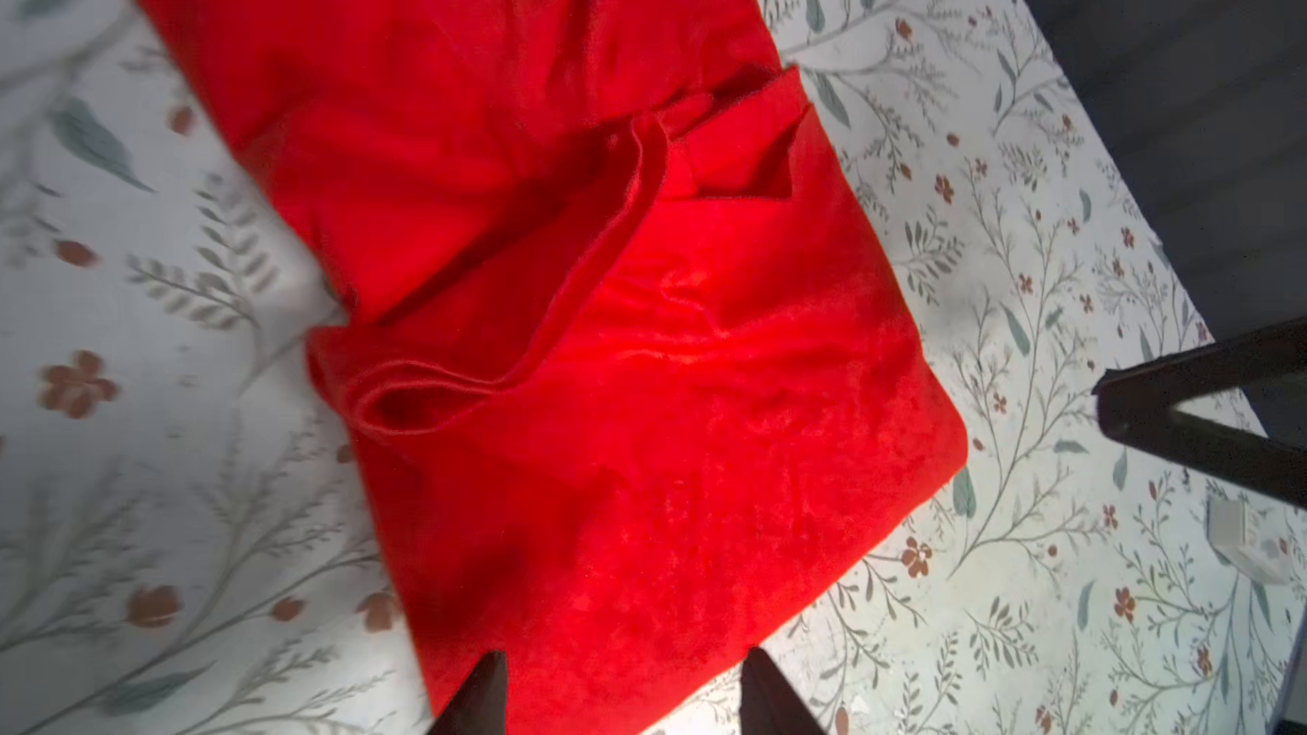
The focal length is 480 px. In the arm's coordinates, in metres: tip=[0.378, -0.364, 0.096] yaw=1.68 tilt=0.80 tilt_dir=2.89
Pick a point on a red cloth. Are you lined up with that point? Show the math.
Red cloth: at (623, 374)
Spot straight below the gripper: (553, 633)
Gap right in the image ~ 0.025 m
Gap up in the image ~ 0.082 m
Image right, in the arm's axes = (cos(yaw), sin(yaw)) = (cos(1.68), sin(1.68)) = (-0.109, 0.994)
Image up, in the arm's axes = (-sin(yaw), cos(yaw)) = (-0.994, -0.109)
Move = gap right * image right + gap up * image up = 0.025 * (-0.109, 0.994) + 0.082 * (-0.994, -0.109) = (-0.084, 0.016) m
Goal = tip + move = (0.378, -0.364) + (-0.084, 0.016) = (0.294, -0.348) m
Length of the move = sqrt((-0.084)**2 + 0.016**2) = 0.086 m
Lined up (within 0.02 m)? 0.086 >= 0.02, so no
